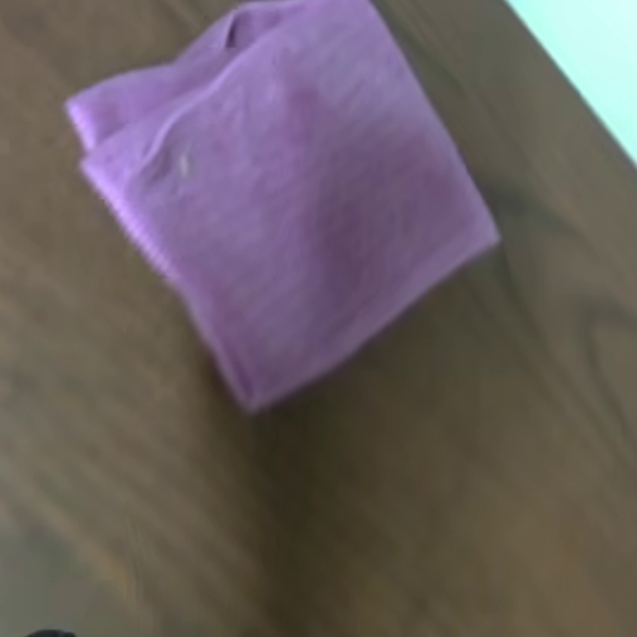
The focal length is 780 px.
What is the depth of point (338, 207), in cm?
31.3
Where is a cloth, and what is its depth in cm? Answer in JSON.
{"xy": [276, 172], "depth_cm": 29.2}
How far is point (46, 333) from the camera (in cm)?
28.3
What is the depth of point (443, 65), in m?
0.386
